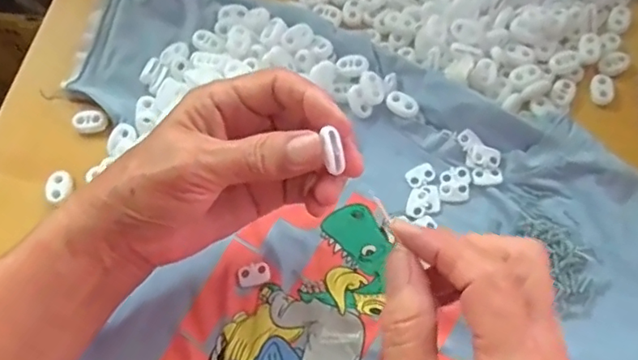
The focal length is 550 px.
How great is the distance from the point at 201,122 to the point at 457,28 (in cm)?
19.8

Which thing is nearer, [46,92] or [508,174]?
[508,174]

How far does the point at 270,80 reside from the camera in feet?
0.885

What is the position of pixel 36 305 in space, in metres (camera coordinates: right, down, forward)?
(-0.136, 0.061, 0.275)

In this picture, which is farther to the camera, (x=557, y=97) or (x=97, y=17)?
(x=97, y=17)

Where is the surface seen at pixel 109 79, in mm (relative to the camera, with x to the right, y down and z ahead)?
(-143, -69, 390)

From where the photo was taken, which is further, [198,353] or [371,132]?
[371,132]

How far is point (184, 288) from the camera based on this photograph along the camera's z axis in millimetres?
333

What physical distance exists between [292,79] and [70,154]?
193 mm

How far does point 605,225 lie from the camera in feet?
1.090

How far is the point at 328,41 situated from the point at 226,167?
157 millimetres

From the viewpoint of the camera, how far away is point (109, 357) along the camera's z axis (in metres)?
0.321

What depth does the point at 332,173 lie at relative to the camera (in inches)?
10.14

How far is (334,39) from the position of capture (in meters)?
0.381

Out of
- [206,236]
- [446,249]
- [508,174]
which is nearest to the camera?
[446,249]

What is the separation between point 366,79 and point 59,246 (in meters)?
0.205

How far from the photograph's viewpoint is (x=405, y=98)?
0.362m

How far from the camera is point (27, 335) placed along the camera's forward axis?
274 millimetres

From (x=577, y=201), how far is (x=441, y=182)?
3.36 inches

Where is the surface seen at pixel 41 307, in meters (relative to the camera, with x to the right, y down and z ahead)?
(-0.134, 0.062, 0.276)

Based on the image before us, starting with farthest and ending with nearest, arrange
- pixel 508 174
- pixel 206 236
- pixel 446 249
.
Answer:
1. pixel 508 174
2. pixel 206 236
3. pixel 446 249

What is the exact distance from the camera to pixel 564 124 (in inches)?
13.58

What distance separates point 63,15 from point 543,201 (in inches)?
14.19
